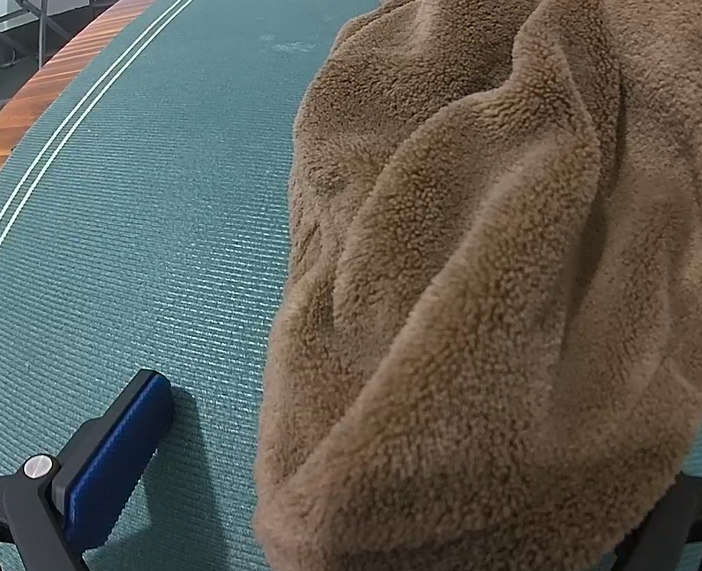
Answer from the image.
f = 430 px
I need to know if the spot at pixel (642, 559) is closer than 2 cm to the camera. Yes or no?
No.
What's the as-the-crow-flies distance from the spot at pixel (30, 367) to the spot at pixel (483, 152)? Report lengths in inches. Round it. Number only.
6
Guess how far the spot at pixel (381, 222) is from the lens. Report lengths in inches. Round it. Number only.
3
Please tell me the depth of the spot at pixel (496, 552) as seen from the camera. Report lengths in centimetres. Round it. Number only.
5
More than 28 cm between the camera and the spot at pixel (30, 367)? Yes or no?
No.
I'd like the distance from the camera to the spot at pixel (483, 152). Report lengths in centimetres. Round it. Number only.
6
